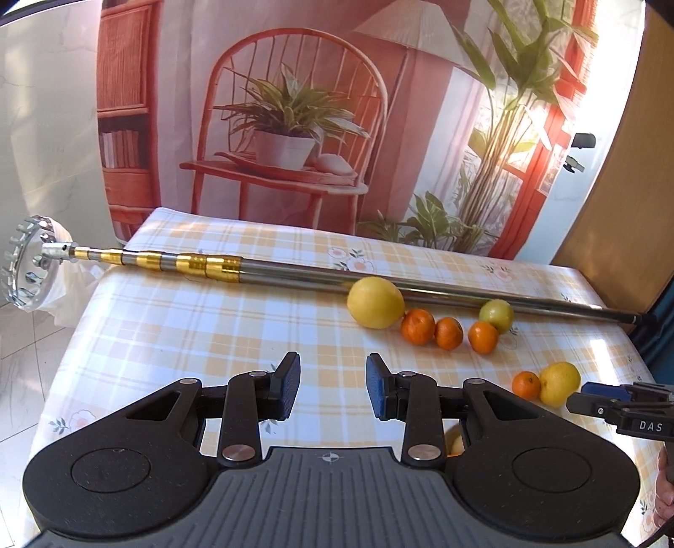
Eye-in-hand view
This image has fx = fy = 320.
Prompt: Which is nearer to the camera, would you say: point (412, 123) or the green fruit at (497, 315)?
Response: the green fruit at (497, 315)

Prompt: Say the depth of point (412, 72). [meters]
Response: approximately 0.543 meters

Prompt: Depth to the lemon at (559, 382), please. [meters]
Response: approximately 0.273 meters

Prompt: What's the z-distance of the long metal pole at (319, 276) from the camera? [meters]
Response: approximately 0.363 meters

